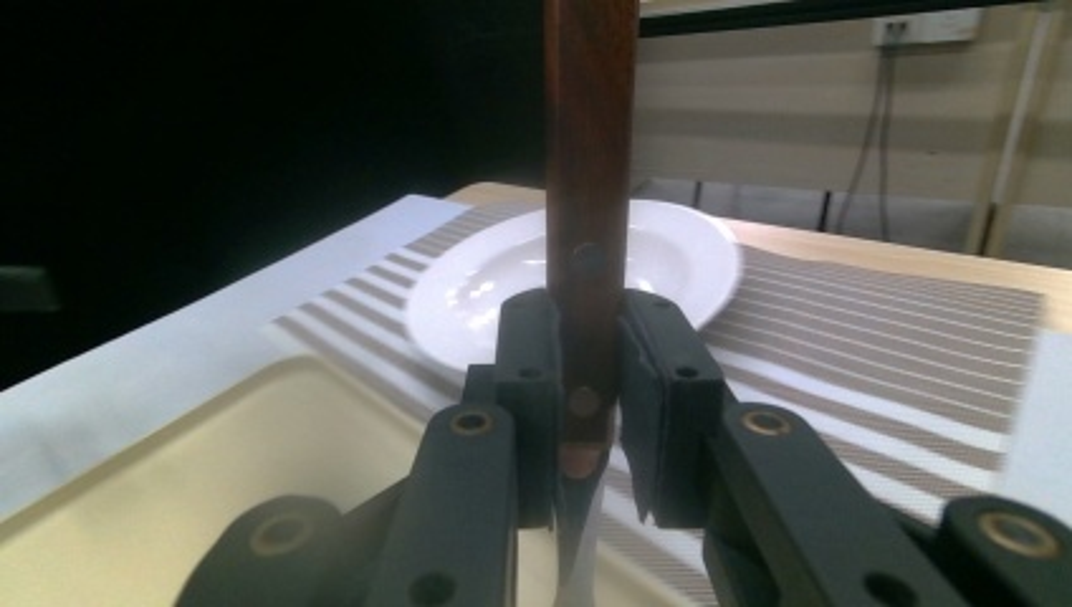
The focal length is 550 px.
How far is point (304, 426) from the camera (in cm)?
32.1
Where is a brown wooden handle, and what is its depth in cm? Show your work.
Position in the image: (585, 72)
Endpoints: (549, 223), (625, 223)
Size in the image = 625 - 549 = 76 px
True size ~ 1.1 cm
Distance from the camera = focal length * true size / size in the image = 550 * 1.1 / 76 = 8.0 cm
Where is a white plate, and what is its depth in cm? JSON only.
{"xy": [683, 259], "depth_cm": 35.0}
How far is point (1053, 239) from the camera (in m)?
1.147
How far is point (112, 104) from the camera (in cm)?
63.2
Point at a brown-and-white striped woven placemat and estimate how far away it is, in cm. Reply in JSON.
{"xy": [888, 352], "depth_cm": 28.1}
